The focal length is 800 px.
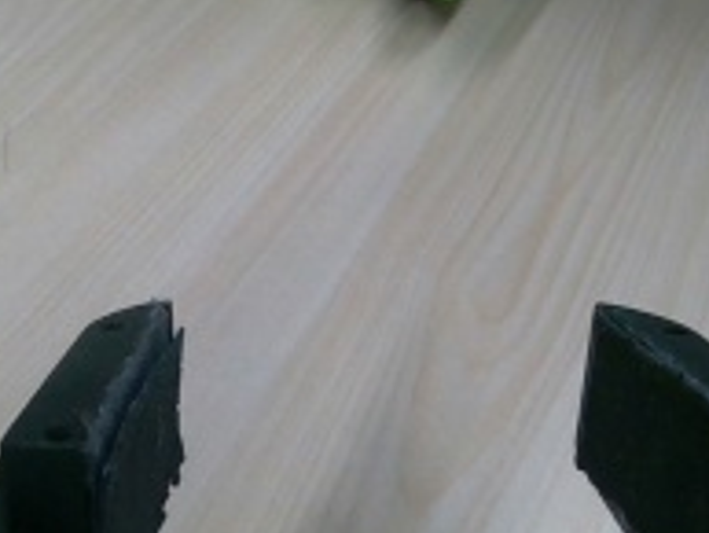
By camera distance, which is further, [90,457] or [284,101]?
[284,101]

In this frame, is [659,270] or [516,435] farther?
[659,270]

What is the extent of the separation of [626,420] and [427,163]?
13.6cm

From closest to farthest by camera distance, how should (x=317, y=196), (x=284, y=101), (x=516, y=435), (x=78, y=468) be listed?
1. (x=78, y=468)
2. (x=516, y=435)
3. (x=317, y=196)
4. (x=284, y=101)

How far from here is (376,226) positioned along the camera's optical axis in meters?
0.203

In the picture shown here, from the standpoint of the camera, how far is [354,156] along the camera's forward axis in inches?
8.56

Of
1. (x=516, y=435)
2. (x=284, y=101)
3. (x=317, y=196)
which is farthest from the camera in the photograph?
(x=284, y=101)

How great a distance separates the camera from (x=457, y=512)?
0.158 metres

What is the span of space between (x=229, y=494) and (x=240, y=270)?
0.055m

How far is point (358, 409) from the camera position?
169 millimetres

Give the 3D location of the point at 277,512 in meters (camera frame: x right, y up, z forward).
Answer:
(-0.015, -0.048, 0.152)

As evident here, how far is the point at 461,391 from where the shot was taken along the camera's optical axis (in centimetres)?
17.7

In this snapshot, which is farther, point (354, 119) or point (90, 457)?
point (354, 119)

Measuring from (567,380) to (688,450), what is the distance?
0.104 metres

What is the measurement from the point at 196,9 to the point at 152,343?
179 millimetres

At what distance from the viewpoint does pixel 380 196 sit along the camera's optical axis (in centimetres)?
20.9

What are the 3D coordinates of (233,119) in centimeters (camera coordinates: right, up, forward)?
(-3.3, 4.0, 21.8)

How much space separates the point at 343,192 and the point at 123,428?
138 mm

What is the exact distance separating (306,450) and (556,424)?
0.056m

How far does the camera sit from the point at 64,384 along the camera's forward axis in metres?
0.079

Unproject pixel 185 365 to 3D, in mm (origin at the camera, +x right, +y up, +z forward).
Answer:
(-36, -21, 168)

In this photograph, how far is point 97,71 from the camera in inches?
8.66

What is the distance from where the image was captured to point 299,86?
9.11 inches
